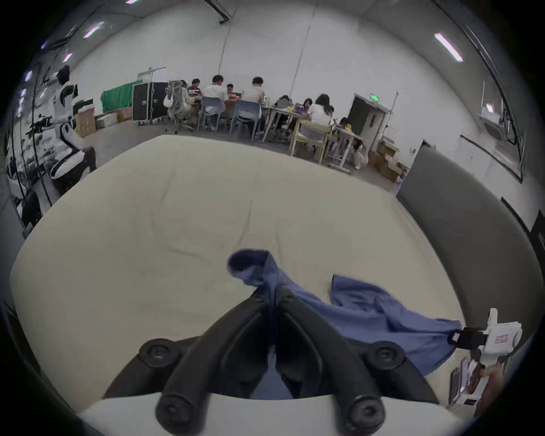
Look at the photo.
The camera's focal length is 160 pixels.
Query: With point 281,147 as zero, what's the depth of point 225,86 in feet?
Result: 3.2
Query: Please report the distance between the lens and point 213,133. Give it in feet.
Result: 9.8
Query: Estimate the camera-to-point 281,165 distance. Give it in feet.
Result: 2.9
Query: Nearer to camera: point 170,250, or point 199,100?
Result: point 170,250
